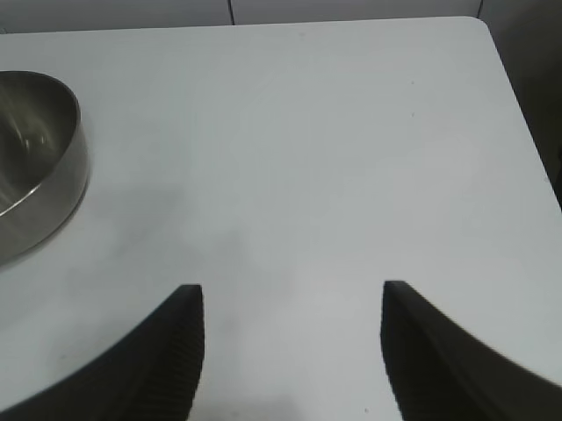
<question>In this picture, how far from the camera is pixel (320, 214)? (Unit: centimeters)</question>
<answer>~40 centimeters</answer>
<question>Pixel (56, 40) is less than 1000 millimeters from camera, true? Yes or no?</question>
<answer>yes</answer>
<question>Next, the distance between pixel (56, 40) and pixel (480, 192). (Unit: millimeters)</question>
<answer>~552 millimeters</answer>
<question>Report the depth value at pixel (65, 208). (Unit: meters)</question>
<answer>~0.37 meters</answer>
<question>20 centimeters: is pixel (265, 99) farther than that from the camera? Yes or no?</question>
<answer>yes</answer>
